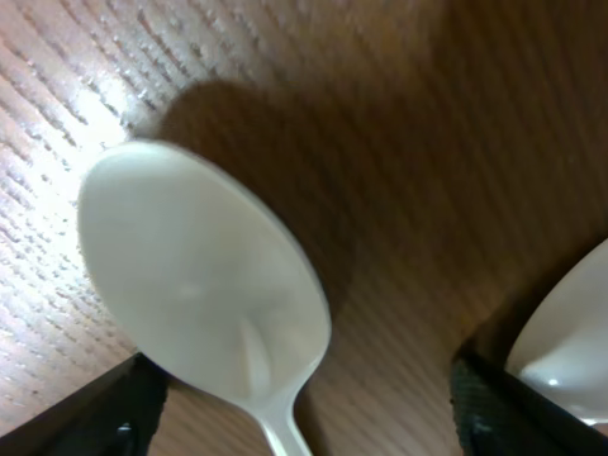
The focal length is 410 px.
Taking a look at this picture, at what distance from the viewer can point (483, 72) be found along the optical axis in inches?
2.46

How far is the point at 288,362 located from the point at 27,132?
0.216 feet

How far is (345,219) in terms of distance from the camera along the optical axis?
0.075m

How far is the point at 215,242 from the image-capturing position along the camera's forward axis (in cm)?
7.5

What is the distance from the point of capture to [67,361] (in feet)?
0.309

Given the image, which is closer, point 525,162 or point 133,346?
point 525,162

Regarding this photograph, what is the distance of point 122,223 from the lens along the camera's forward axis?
0.074 meters

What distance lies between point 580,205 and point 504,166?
0.057 ft

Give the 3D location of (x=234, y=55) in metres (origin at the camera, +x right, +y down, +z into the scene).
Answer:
(-0.010, -0.026, 0.061)

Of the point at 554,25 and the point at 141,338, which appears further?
the point at 141,338

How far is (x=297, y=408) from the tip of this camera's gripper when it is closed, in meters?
0.014

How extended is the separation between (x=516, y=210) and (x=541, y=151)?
0.45 inches

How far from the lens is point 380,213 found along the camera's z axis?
0.245 feet

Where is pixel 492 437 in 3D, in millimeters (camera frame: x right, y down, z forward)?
(35, 40, 77)

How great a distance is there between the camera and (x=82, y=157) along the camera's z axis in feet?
0.227

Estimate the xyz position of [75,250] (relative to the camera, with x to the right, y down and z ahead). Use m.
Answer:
(-0.044, 0.004, 0.079)

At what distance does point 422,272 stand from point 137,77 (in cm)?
6.1

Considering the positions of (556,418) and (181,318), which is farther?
(181,318)

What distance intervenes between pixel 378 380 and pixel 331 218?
4.6cm

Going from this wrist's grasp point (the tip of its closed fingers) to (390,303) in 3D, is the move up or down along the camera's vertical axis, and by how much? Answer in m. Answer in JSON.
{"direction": "up", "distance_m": 0.018}

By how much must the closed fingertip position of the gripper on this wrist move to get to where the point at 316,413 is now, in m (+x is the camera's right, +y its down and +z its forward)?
(0.004, 0.013, 0.008)

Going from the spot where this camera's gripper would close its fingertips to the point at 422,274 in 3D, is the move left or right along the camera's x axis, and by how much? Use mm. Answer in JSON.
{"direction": "right", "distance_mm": 25}

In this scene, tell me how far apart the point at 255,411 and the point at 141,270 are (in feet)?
0.147

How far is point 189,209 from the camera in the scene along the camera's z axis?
7.2cm

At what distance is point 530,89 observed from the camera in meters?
0.064
